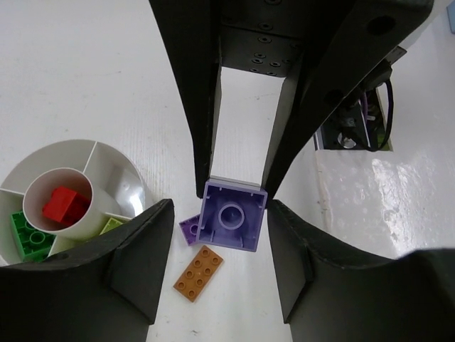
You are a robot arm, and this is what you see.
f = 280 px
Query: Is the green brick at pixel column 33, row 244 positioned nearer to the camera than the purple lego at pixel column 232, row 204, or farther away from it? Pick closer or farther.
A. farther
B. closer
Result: A
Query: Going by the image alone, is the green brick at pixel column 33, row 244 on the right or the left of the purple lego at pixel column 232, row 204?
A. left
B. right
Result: A
